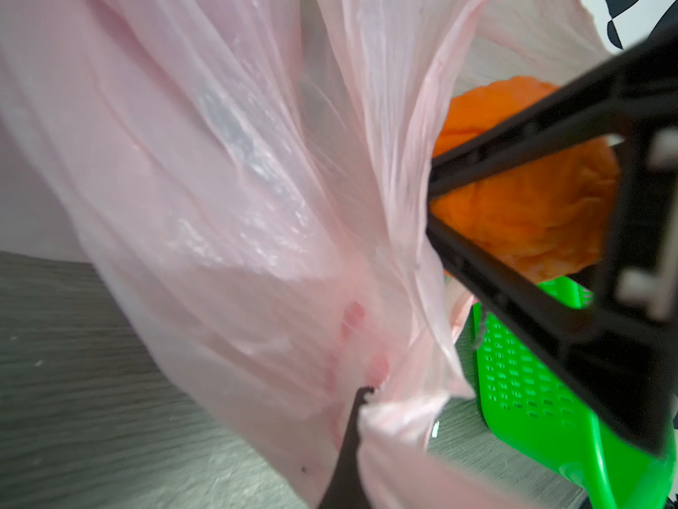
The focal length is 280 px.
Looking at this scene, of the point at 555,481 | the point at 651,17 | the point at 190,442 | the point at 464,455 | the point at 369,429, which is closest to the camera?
the point at 369,429

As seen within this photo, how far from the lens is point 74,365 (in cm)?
12.0

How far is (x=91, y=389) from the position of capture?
121 mm

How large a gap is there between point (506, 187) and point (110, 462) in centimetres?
17.2

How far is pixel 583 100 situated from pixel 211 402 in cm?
17.1

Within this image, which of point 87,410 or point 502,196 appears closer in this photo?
point 502,196

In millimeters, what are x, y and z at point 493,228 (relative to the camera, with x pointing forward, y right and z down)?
(87, 50, -8)

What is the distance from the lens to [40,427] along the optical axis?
0.11 metres

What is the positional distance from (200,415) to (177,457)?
0.01 m

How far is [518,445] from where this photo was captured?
0.728 ft

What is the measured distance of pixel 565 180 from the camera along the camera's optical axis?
7.6 cm

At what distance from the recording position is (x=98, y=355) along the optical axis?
0.12 meters

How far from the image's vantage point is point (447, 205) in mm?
97

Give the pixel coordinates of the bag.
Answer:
(218, 197)

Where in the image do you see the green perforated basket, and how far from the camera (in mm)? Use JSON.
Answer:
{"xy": [526, 387], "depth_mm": 206}

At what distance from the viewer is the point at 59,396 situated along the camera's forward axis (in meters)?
0.12

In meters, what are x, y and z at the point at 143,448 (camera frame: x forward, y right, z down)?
(0.126, -0.078, 0.073)

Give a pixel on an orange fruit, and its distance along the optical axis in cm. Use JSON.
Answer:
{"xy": [526, 212], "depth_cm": 8.1}

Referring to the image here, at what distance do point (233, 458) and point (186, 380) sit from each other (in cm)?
4.2
